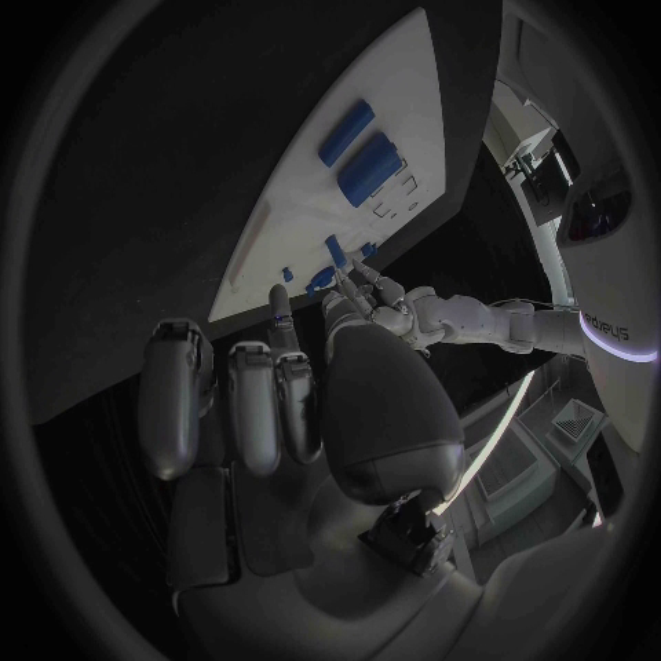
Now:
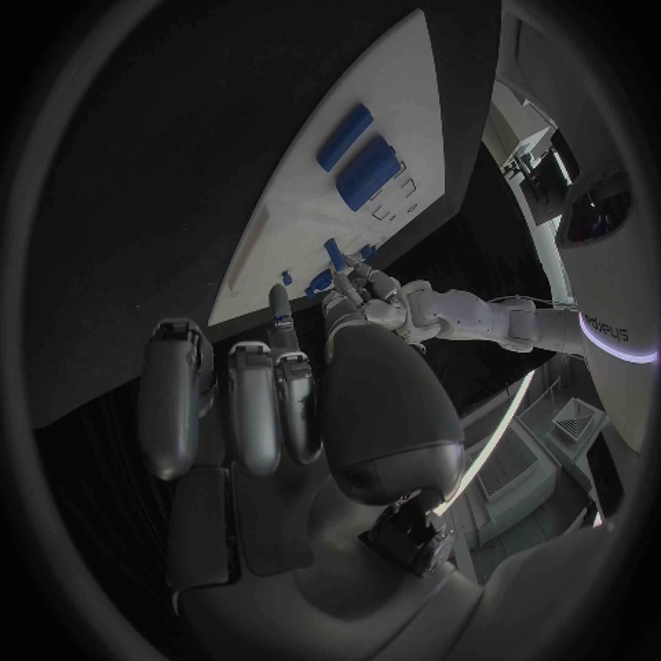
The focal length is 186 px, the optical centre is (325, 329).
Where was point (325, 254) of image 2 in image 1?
[326, 251]
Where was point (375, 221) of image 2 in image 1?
[376, 218]
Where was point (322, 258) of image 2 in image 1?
[323, 255]
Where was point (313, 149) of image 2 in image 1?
[314, 144]
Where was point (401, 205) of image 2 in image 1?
[402, 203]
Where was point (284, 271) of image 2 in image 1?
[285, 268]
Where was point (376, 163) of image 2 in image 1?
[378, 159]
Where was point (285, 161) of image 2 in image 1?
[287, 157]
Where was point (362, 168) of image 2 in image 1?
[364, 165]
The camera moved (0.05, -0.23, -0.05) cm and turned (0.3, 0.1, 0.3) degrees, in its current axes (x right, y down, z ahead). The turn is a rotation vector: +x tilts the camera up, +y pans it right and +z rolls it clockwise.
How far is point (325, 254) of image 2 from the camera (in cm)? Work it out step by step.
Same point in image 1: (326, 251)
Lens distortion: too large to triangulate
Depth by eye: about 28.8 cm
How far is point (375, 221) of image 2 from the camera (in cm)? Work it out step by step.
Same point in image 1: (376, 218)
Lens distortion: too large to triangulate
Depth by eye: about 28.5 cm
